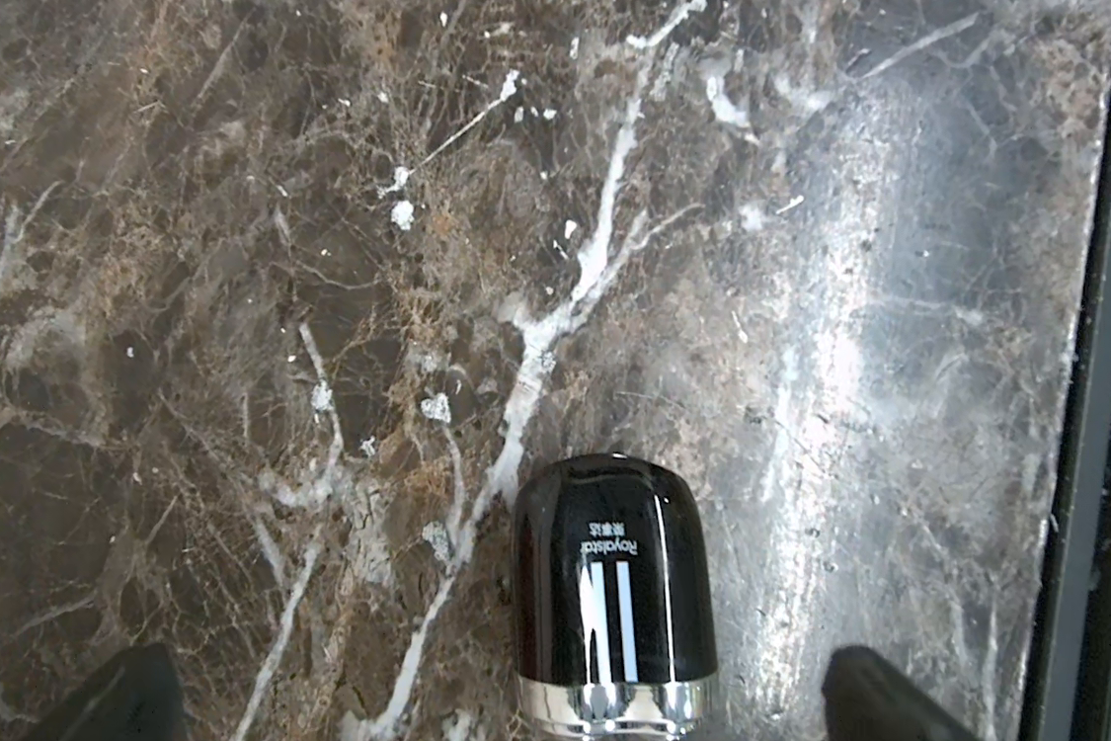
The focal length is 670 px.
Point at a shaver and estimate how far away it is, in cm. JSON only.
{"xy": [619, 662], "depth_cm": 17.4}
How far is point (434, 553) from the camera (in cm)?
21.4
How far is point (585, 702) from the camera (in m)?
0.17
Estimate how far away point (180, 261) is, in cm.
23.5
